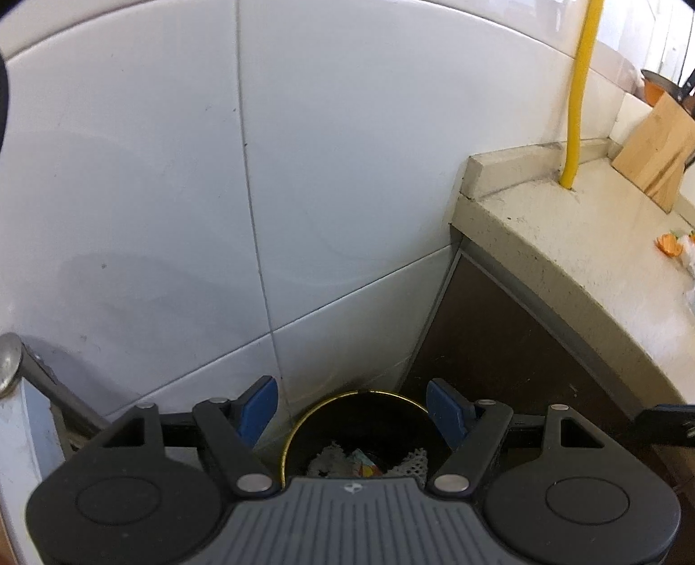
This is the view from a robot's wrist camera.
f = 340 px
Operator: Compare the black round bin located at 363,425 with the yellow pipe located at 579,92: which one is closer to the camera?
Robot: The yellow pipe.
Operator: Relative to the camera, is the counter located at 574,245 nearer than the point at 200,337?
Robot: No.
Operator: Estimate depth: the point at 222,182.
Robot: About 16.7 cm.
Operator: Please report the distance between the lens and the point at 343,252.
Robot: About 26.8 cm.
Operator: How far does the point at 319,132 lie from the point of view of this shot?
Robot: About 18.2 cm.
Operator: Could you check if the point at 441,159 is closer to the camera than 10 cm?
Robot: No.
